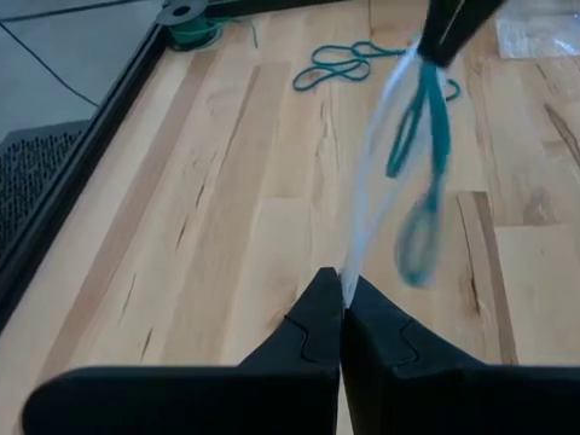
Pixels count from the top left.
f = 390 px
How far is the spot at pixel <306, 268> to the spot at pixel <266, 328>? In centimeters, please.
4.9 centimeters.

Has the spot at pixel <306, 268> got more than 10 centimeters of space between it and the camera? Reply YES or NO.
YES.

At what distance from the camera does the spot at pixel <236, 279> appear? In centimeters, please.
28.5 centimeters.

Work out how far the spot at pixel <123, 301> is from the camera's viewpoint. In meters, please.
0.297 meters.

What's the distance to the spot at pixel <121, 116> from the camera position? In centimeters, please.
44.7 centimeters.

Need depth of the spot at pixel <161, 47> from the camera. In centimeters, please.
51.8 centimeters.

